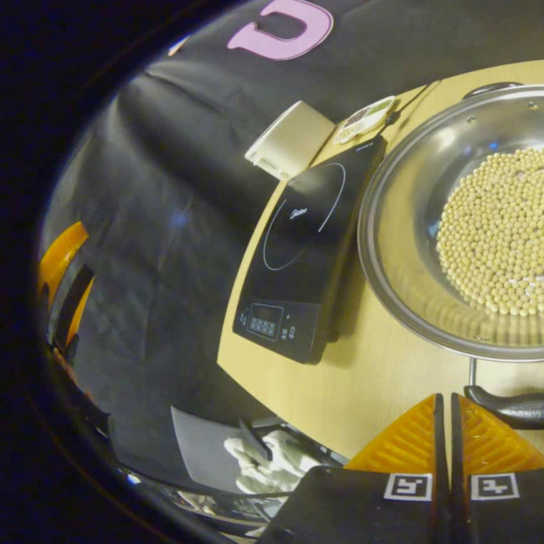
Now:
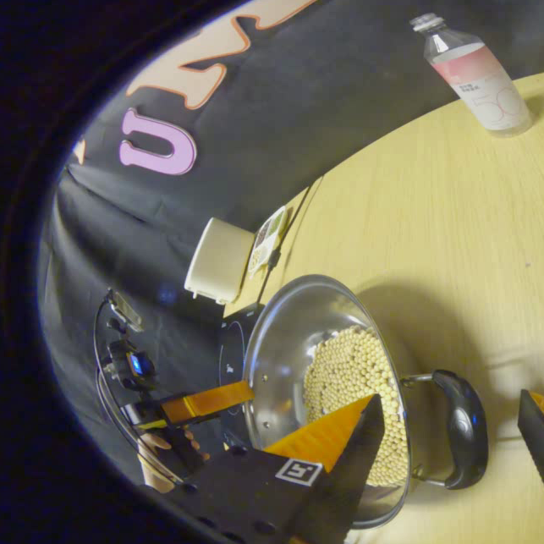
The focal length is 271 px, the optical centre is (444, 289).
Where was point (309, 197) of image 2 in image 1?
[426, 92]
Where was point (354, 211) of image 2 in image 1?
hidden
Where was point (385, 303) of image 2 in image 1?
out of view
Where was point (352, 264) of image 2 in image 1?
hidden
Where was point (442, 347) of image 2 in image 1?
out of view
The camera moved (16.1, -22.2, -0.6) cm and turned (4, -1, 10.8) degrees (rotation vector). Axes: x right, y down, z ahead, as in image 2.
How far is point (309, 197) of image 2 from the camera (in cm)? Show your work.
Same point in image 1: (426, 92)
Lens distortion: too large to triangulate
Estimated depth: about 48.4 cm
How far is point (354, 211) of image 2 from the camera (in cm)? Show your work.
Same point in image 1: hidden, so can't triangulate
Estimated depth: about 36.1 cm
